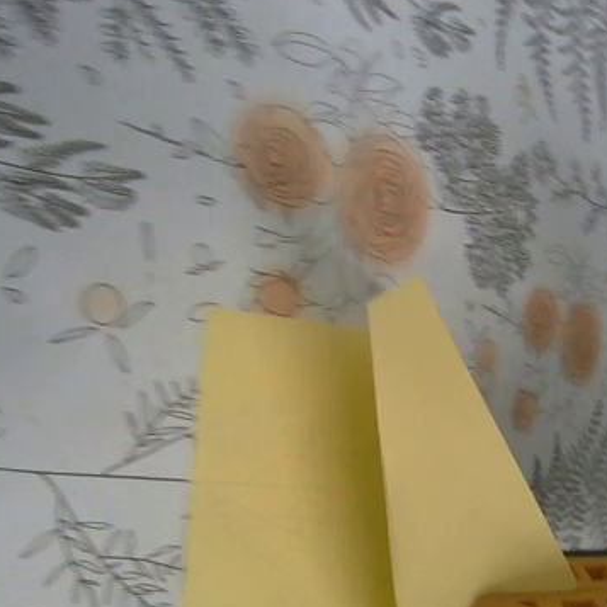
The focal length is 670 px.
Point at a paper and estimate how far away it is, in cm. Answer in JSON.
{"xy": [335, 585], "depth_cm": 20.4}
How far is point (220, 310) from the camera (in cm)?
17.2
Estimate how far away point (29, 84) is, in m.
0.13
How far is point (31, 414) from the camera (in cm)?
14.1
